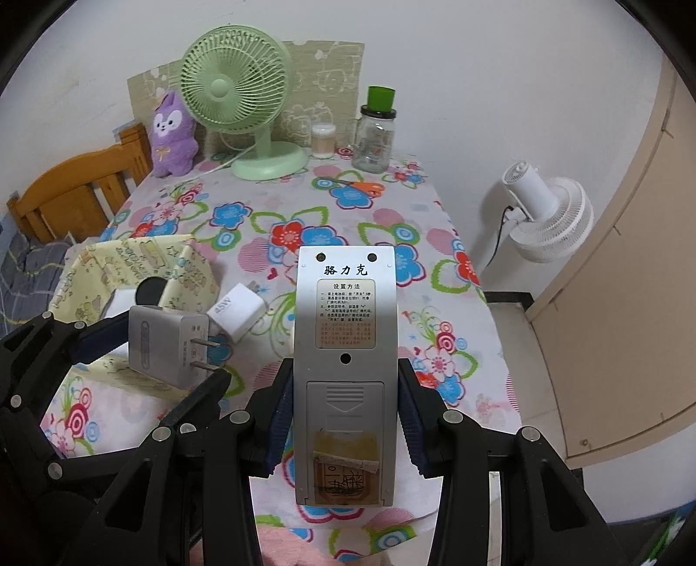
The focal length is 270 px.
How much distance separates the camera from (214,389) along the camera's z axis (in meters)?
0.112

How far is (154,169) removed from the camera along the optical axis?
1.566 feet

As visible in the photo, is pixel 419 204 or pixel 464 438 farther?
pixel 419 204

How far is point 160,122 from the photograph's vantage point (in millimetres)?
405

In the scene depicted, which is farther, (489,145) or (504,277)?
(504,277)

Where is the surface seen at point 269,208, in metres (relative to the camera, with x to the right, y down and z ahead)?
(-0.130, -0.153, 0.428)

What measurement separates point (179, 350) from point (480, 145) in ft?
2.617

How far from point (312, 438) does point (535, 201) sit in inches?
28.64

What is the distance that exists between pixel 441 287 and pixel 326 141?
1.351 feet

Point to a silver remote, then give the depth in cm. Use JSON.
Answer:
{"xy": [346, 327], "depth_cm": 11.0}

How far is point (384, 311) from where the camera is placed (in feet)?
0.363

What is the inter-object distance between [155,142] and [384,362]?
0.686m

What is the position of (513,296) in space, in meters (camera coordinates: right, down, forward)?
(0.890, -0.011, 1.230)

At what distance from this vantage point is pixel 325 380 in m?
0.105

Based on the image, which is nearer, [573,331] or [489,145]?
[489,145]

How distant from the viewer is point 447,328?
0.316 meters

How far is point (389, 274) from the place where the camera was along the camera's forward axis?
0.375ft

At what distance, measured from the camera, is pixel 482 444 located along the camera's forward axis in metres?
0.061
